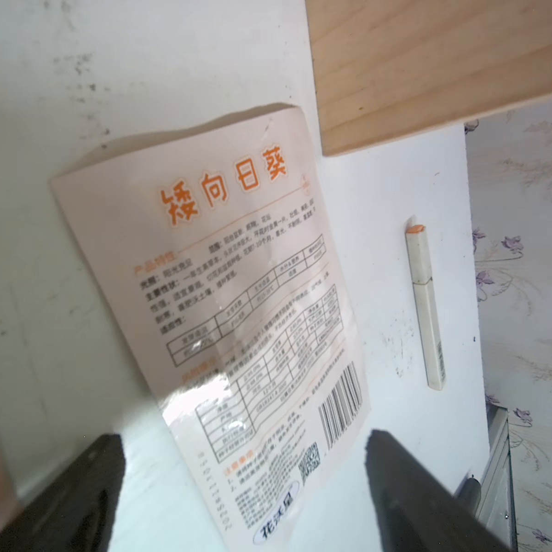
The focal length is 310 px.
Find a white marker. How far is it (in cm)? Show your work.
Pixel: (426, 309)
Endpoints: (413, 216), (438, 390)
Size in pixels = sqrt((438 - 413)**2 + (390 - 216)**2) = 176 px
Actual size ~ 13.3 cm
Depth = focal length * actual size / size in pixels = 310 * 13.3 / 176 = 23.4 cm
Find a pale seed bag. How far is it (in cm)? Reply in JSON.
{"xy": [242, 286], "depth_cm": 12.8}
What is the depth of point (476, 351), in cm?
33.4
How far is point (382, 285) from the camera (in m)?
0.200
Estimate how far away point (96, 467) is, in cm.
7.7
